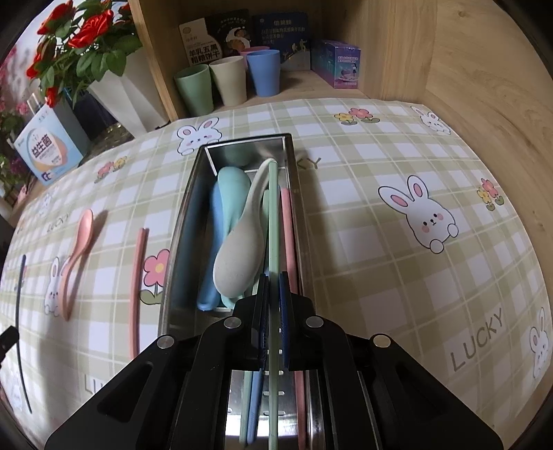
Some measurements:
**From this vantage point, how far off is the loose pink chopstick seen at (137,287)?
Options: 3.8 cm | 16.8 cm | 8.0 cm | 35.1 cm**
16.8 cm

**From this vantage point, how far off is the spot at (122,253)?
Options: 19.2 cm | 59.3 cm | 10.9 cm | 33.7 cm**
19.2 cm

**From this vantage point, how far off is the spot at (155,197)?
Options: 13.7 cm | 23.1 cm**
23.1 cm

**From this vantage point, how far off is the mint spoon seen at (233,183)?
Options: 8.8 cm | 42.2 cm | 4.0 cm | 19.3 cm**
19.3 cm

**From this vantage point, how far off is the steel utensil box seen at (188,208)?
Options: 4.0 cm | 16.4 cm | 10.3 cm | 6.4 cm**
16.4 cm

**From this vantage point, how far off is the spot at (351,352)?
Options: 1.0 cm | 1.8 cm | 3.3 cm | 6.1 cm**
6.1 cm

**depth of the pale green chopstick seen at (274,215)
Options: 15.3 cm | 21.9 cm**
15.3 cm

